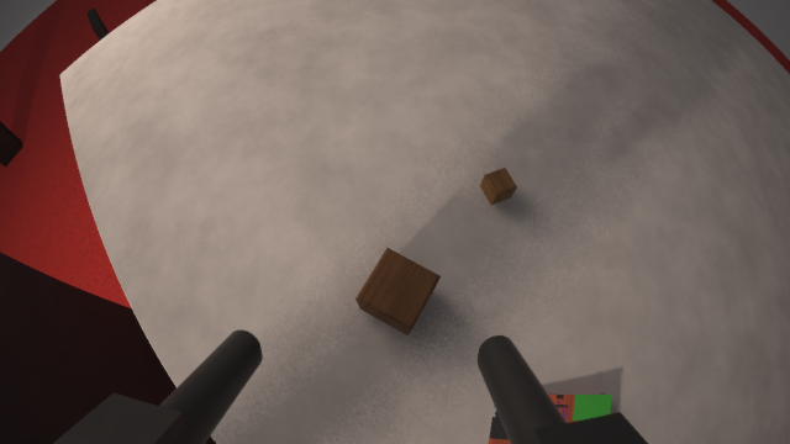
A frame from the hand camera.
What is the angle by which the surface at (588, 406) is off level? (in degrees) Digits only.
8
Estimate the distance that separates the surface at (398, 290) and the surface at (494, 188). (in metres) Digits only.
0.10
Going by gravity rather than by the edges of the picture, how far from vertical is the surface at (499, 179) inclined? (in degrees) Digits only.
90
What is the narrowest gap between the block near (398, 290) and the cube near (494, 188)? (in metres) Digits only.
0.08
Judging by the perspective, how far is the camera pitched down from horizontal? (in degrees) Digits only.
66
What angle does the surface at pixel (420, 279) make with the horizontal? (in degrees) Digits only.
0
